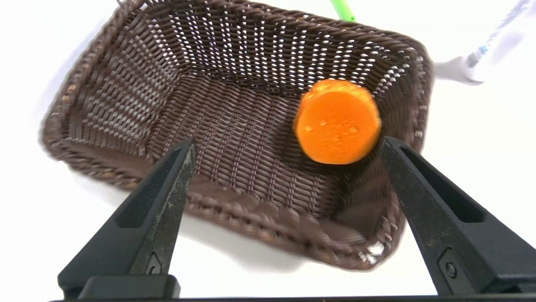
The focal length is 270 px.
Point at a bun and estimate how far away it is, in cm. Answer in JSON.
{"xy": [337, 121], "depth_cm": 24.7}
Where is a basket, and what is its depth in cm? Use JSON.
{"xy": [235, 63], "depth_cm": 31.7}
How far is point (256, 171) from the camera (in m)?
0.297
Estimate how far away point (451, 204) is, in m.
0.085
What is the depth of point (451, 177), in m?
0.301
